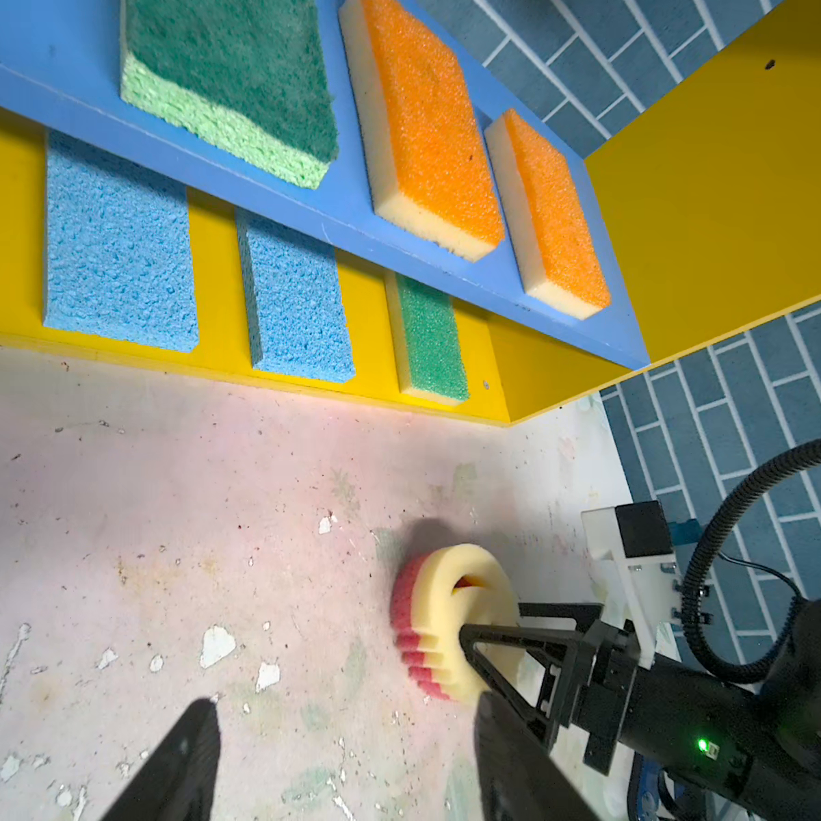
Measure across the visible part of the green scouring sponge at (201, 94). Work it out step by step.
True size: about 7.3 cm
Edge pixels: (121, 94), (330, 94)
Size in pixels = 330 - 121 = 209 px
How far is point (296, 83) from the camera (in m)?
0.164
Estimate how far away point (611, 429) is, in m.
0.744
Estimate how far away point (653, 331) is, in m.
0.387
